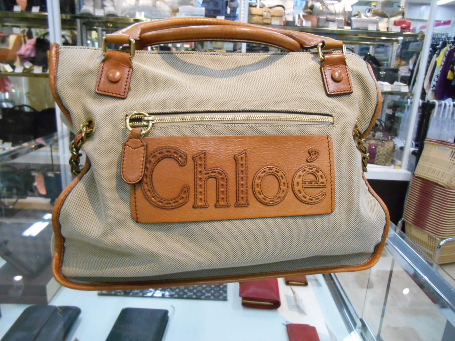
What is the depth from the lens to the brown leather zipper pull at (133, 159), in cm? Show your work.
Edges: (136, 128), (131, 183)
Actual size across the view ≈ 6.1 cm
Size in pixels = √((136 - 131)² + (183 - 128)²) = 55 px
Focal length ≈ 340 px
Depth = focal length · actual size / size in pixels = 340 · 6.1 / 55 = 37.7 cm
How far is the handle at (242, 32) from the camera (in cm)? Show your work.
Edges: (102, 59), (344, 56)
Actual size across the view ≈ 31.2 cm
Size in pixels = √((344 - 102)² + (59 - 56)²) = 242 px
Depth = focal length · actual size / size in pixels = 340 · 31.2 / 242 = 43.8 cm
